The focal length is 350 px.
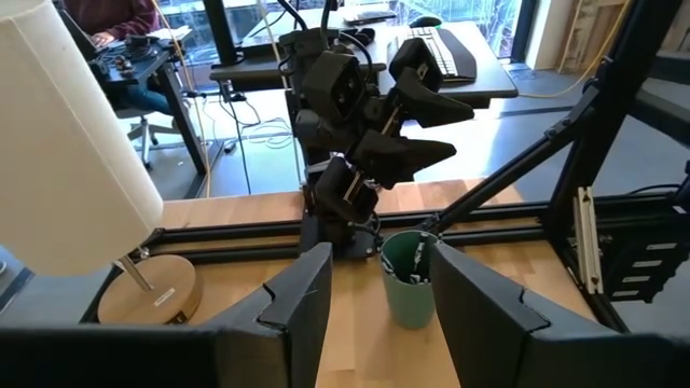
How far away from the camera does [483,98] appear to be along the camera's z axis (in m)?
0.866

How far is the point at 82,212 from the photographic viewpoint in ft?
1.148

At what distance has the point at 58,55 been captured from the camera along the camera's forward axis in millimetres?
293

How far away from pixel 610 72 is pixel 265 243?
0.545 meters

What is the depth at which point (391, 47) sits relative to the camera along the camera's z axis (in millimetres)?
1065

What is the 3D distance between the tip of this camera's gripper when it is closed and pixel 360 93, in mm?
250

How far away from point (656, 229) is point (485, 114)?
2.167m

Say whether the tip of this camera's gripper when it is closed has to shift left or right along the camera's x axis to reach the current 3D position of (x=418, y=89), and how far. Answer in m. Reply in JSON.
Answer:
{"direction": "right", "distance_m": 0.053}

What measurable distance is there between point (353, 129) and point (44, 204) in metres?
0.304

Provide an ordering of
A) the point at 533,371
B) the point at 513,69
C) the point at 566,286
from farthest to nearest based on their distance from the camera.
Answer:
the point at 513,69
the point at 566,286
the point at 533,371

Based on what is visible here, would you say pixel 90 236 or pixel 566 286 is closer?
pixel 90 236

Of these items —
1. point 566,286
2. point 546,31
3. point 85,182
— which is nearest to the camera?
point 85,182

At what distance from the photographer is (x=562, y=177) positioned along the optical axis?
0.510 meters

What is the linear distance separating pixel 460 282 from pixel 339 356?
0.423 m

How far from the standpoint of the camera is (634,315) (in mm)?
1310

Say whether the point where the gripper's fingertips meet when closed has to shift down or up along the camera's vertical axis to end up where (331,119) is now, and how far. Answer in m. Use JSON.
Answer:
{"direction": "up", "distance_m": 0.094}

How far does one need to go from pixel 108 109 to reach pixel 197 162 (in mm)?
1959

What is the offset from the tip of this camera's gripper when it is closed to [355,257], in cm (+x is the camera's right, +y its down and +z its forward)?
(0.1, 7.6, 44.9)

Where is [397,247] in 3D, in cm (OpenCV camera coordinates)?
(6.4, 6.4, 45.2)

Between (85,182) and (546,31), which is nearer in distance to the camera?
(85,182)

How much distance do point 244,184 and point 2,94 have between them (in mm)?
1882

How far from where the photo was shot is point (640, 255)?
0.587 metres

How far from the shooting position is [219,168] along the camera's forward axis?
7.431 ft

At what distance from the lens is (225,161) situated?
7.633ft

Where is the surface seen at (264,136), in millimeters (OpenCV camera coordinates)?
(-607, -445, 2537)

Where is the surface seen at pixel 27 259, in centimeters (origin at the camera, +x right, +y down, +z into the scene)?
(-34.2, 6.6, 36.8)

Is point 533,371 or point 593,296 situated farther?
point 593,296
